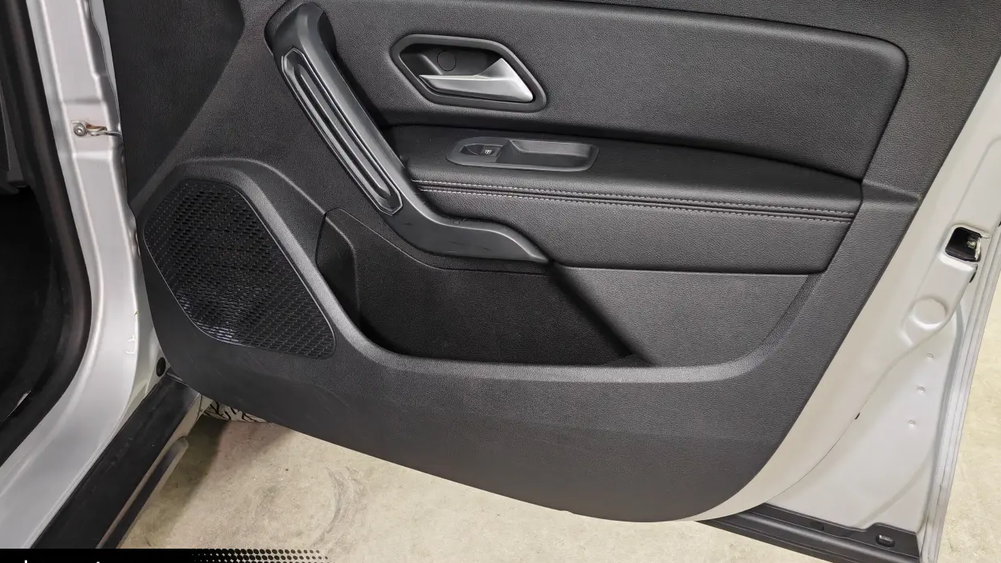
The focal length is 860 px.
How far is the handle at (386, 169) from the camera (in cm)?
85.1
